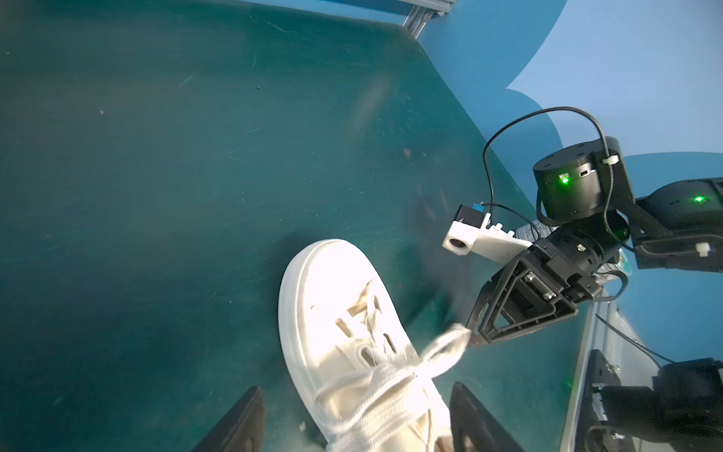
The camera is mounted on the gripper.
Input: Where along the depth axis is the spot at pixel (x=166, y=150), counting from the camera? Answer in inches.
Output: 8.7 inches.
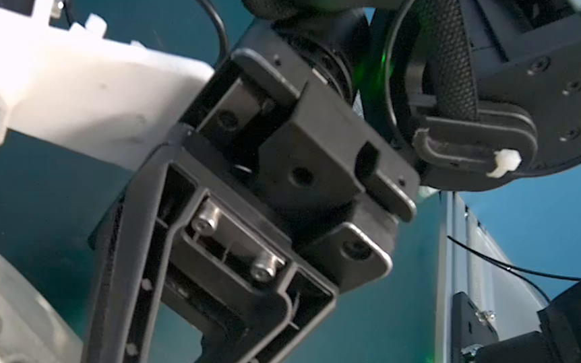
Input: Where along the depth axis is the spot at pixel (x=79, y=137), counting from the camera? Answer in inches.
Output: 5.3 inches.
